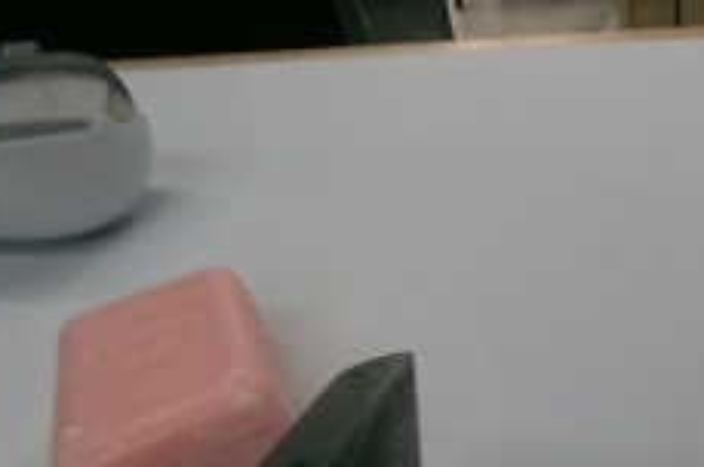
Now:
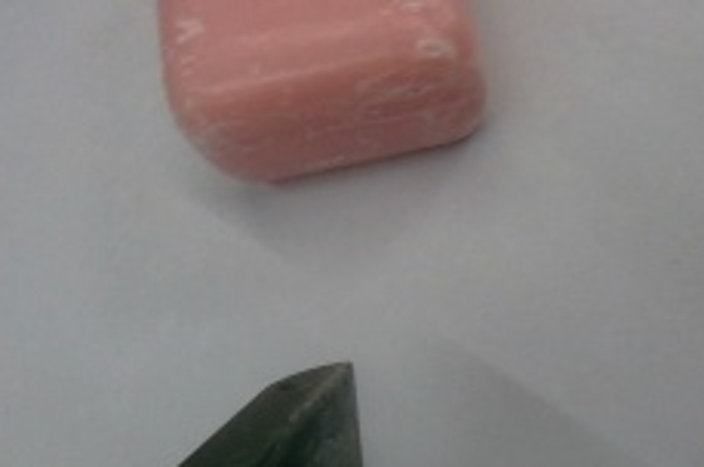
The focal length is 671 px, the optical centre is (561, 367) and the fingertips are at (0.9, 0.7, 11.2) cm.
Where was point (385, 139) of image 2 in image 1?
out of view
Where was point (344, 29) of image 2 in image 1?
[183, 405]
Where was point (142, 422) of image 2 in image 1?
out of view
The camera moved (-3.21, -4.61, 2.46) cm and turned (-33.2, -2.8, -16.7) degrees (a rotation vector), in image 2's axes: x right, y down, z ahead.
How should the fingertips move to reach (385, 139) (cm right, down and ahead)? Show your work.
Same point in image 1: out of view, so can't triangulate
Estimated depth: about 12.1 cm
Right of the camera = (x - centre x) * depth / focal length = (385 - 561) * 12.1 / 671 = -3.2 cm
Down from the camera = (y - centre y) * depth / focal length = (139 - 367) * 12.1 / 671 = -4.1 cm
Offset = (right, down, depth) - fingertips = (-3.2, -4.1, 12.1) - (0.9, 0.7, 11.2) = (-4.1, -4.8, 0.9) cm
Between the fingers? no
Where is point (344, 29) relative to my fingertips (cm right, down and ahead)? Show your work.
Same point in image 1: (183, 405)
Lens distortion: small
With the camera's turn undone = (183, 405) rotated by (33.2, 2.8, 16.7) degrees = (223, -146)
Disparity in y = -146 - 29 = -175 px
Pixels from centre = -146 - 367 = -513 px
Depth = (focal length * move down - pixels from centre * move ahead) / disparity = (671 * (-4.61) - (-513) * 2.46) / (-175) = (-3093.31 - (-1261.98)) / (-175) = -1831.33 / (-175) = 10.5 cm
Right of the camera = (x - centre x) * depth / focal length = (344 - 561) * 10.5 / 671 = -3.4 cm
Down from the camera = (y - centre y) * depth / focal length = (29 - 367) * 10.5 / 671 = -5.3 cm
Offset = (right, down, depth) - fingertips = (-3.4, -5.3, 10.5) - (0.9, 0.7, 11.2) = (-4.3, -6.0, -0.7) cm
Between the fingers? no
